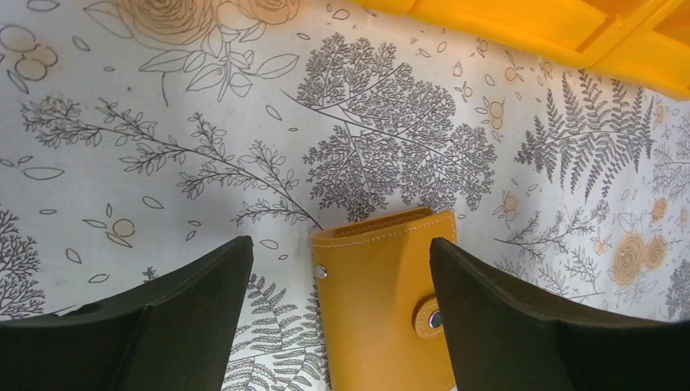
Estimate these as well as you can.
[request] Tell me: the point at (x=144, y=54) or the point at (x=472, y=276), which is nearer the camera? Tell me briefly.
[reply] The point at (x=472, y=276) is closest.
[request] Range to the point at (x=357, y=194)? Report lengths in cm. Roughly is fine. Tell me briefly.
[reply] I'd say 18 cm.
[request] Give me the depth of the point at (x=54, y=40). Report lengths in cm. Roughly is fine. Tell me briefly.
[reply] 12 cm from the camera.
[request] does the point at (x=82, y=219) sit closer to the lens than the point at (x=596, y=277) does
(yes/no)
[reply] Yes.
